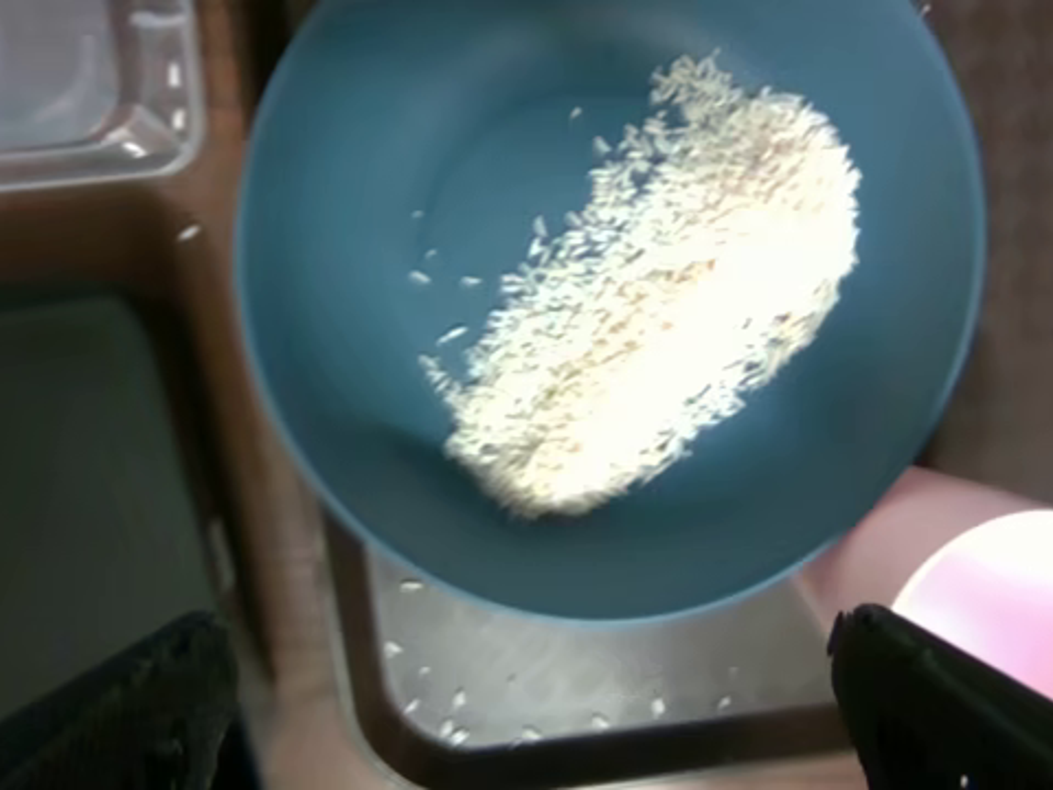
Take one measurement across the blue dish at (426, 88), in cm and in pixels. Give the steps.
Actual size ≈ 20.1 cm
Edge pixels: (242, 310), (975, 310)
Apparent size = 975 - 242 = 733 px
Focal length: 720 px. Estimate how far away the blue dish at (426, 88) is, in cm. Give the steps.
Depth = focal length × actual size / apparent size = 720 × 20.1 / 733 = 19.7 cm
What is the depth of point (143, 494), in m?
0.239
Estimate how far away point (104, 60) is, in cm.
20.9
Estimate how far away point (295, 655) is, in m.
0.256
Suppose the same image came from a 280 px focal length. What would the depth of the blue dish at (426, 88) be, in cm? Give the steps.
Depth = focal length × actual size / apparent size = 280 × 20.1 / 733 = 7.7 cm
